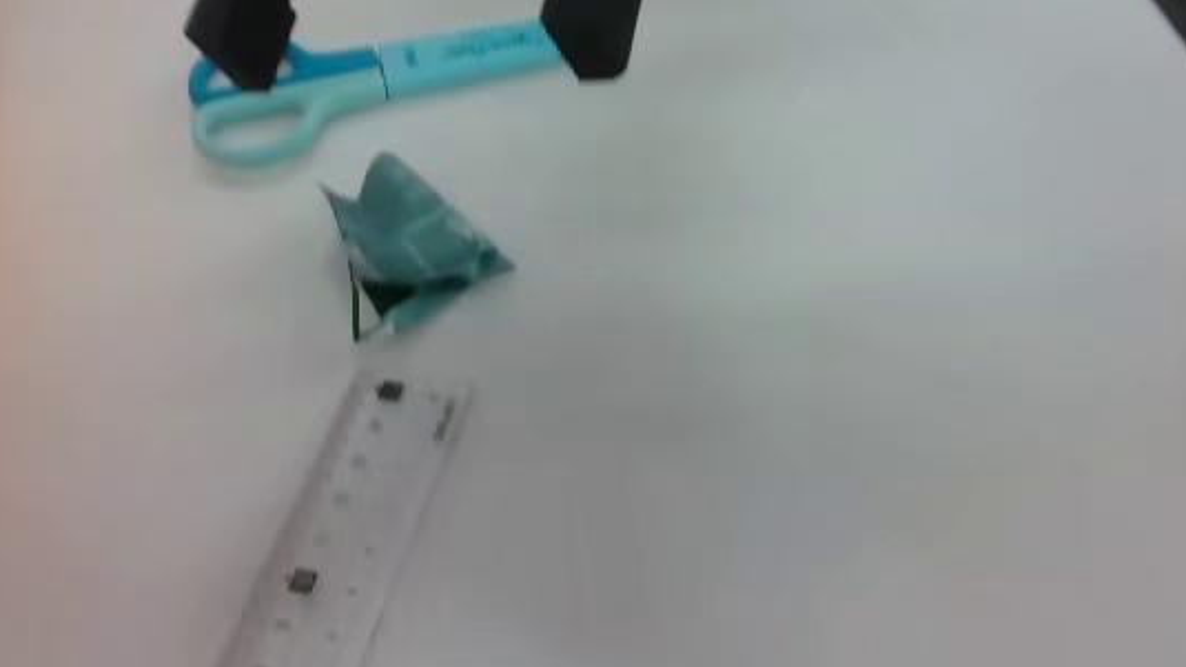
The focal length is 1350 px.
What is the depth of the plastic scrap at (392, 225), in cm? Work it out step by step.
Real span ≈ 3.8 cm
Opposite edges: (366, 176), (438, 309)
Apparent span = √((438 - 366)² + (309 - 176)²) = 151 px
Depth = focal length · real span / apparent span = 1350 · 3.8 / 151 = 34.0 cm
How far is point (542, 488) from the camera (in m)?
0.293
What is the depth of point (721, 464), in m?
0.294
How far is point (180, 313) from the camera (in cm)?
33.2
